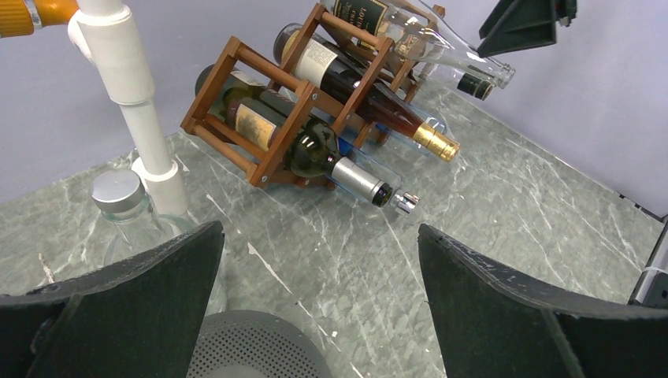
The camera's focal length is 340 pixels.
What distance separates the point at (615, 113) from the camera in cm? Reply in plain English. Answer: The z-distance from the camera to the point at (615, 113) is 63.8 centimetres.
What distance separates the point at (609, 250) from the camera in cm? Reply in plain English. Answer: The z-distance from the camera to the point at (609, 250) is 56.2 centimetres.
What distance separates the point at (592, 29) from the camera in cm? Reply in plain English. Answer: The z-distance from the camera to the point at (592, 29) is 60.4 centimetres.
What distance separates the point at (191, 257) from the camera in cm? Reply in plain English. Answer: The z-distance from the camera to the point at (191, 257) is 11.8 centimetres.
